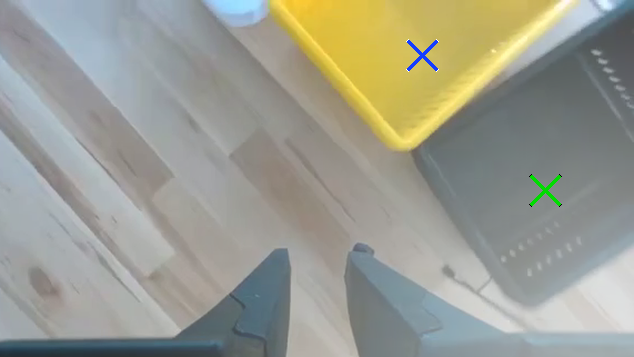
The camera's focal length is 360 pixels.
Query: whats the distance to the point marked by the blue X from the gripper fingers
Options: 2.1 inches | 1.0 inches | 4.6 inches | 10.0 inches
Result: 10.0 inches
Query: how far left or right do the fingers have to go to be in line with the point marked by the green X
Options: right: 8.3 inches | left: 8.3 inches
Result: right: 8.3 inches
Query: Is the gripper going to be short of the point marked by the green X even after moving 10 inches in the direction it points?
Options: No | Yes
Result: No
